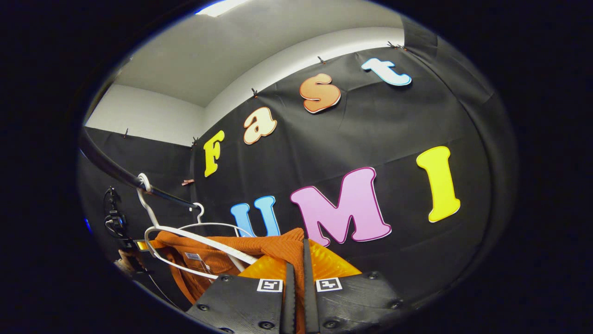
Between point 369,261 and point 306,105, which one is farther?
point 306,105

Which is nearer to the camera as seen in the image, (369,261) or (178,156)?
(369,261)

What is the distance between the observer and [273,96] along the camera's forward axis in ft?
2.51

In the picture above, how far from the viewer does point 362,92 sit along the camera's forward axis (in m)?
0.52

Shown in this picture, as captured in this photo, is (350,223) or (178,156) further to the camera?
(178,156)

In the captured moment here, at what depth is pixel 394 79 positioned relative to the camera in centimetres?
44.3

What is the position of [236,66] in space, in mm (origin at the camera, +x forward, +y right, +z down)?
(1434, -858, -1673)

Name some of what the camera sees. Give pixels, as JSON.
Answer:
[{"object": "rail", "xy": [125, 174]}, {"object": "white hanger", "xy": [199, 241]}]

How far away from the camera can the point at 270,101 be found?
76.6 cm

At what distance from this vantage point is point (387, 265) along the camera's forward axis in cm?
35.1

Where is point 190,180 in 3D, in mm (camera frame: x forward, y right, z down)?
(963, -867, 89)

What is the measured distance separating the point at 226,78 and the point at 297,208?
7.387ft

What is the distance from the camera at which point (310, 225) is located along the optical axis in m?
0.53

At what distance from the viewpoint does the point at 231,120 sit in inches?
35.08

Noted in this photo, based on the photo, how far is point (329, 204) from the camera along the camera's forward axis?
507 millimetres

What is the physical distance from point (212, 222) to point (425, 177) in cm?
116.6

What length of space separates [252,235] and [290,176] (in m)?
0.40

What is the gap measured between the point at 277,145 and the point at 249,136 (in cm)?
22.3
